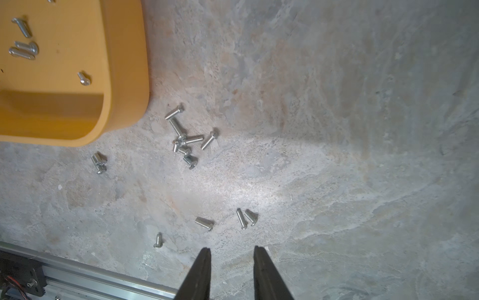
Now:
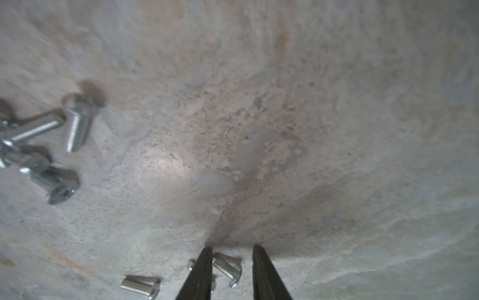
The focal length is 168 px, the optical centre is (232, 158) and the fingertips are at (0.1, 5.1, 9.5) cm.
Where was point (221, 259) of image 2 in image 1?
[248, 213]
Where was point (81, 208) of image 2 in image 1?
[192, 175]
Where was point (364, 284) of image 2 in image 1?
[323, 244]
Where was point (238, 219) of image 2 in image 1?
[259, 190]
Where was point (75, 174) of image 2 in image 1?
[197, 159]
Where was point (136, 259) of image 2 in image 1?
[206, 207]
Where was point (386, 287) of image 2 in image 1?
[335, 248]
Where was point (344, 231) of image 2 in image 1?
[309, 205]
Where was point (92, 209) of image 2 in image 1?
[197, 176]
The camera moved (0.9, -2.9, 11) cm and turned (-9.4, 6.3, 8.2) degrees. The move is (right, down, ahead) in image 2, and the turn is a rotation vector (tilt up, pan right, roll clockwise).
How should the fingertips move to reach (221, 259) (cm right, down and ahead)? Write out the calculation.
In image 1: (248, 213)
Lens distortion: small
With the camera's turn undone = (248, 213) rotated by (9.4, -6.3, -8.2) degrees = (235, 182)
Parallax in y = 182 − 259 = -77 px
Pixels from centre = 182 − 158 = 24 px
Depth = (focal length × move down − pixels from centre × move ahead) ÷ parallax = (168 × (-2.9) − 24 × 11) ÷ (-77) = (-487.2 − 264) ÷ (-77) = -751.2 ÷ (-77) = 9.8 cm
Right of the camera ≈ -0.6 cm
Down from the camera ≈ 5.4 cm
Offset = (right, down, depth) − fingertips = (-0.6, 5.4, 9.8) − (0.1, 5.1, 9.5) = (-0.7, 0.3, 0.3) cm
Would closing now pinch that exact spot? yes
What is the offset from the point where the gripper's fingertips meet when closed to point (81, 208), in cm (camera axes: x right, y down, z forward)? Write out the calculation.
In image 1: (192, 175)
Lens distortion: small
With the camera's turn undone = (192, 175) rotated by (9.4, -6.3, -8.2) degrees = (173, 155)
Parallax in x = 173 − 81 = 92 px
Pixels from centre = 173 − 232 = -59 px
Depth = (focal length × move right − pixels from centre × move ahead) ÷ parallax = (168 × 0.9 − (-59) × 11) ÷ 92 = (151.2 − (-649)) ÷ 92 = 800.2 ÷ 92 = 8.7 cm
Right of the camera ≈ -7.8 cm
Down from the camera ≈ 2.4 cm
Offset = (right, down, depth) − fingertips = (-7.8, 2.4, 8.7) − (0.1, 5.1, 9.5) = (-7.9, -2.7, -0.8) cm
Would closing now pinch that exact spot? no
